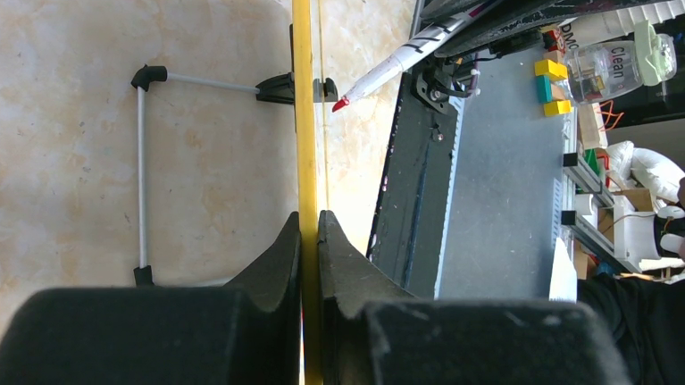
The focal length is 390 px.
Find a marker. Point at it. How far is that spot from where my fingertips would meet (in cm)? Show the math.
Where the fingertips would meet: pixel (312, 220), depth ≈ 14.9 cm
Marker: pixel (433, 36), depth ≈ 16.7 cm
Forward = object depth − fingertip depth = 16.7 − 14.9 = 1.8 cm
Right of the fingertips ≈ 5.2 cm
Down from the fingertips ≈ -7.8 cm
Straight-line distance = √(forward² + right² + down²) = √(1.8² + 5.2² + (-7.8)²) = 9.5 cm
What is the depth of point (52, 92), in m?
0.23
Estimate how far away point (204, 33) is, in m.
0.30
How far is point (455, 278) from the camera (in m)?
0.49
